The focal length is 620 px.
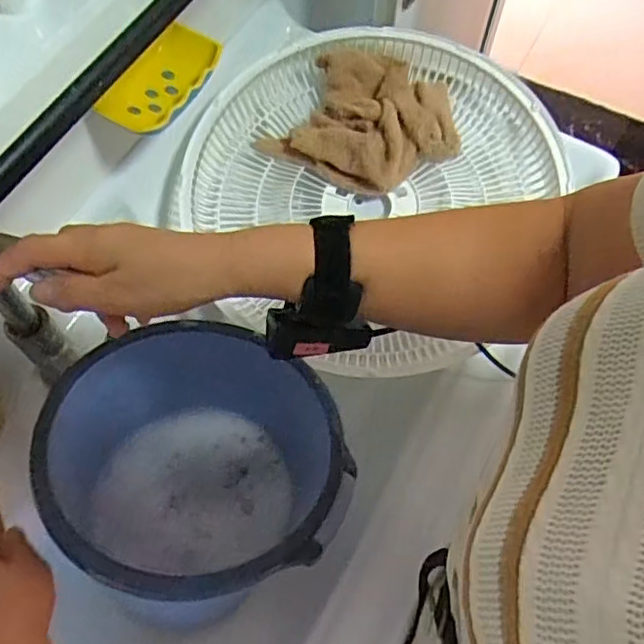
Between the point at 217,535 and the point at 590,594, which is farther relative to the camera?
the point at 217,535

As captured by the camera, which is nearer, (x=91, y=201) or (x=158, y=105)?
(x=158, y=105)

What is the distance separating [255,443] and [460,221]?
1.110 ft

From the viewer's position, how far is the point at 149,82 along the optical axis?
0.555 m

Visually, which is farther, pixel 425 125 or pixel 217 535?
pixel 425 125

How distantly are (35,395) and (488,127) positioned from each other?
1.776 feet

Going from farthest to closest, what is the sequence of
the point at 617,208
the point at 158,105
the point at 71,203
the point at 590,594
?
the point at 71,203
the point at 158,105
the point at 617,208
the point at 590,594

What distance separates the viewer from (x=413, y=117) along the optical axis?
0.642 meters

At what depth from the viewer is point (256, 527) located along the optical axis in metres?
0.593

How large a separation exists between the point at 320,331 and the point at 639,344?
21.7 cm

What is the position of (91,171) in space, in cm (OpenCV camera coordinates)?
(-22.3, -14.6, 60.3)

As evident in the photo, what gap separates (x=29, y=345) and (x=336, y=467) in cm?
28.7

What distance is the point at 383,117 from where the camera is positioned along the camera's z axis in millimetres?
625

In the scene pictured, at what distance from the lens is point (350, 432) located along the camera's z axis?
2.111 feet

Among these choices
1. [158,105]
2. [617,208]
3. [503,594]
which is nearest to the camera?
[503,594]

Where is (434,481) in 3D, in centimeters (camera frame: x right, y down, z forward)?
(10.6, 15.1, 58.7)

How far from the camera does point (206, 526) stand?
0.585 metres

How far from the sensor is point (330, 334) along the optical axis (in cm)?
42.3

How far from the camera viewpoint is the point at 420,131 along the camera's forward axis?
2.107ft

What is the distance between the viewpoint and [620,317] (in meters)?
0.255

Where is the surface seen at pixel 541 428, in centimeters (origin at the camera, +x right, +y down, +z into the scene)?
(9.3, 4.5, 26.3)

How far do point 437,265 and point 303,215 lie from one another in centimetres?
34.2

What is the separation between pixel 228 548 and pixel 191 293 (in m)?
0.314
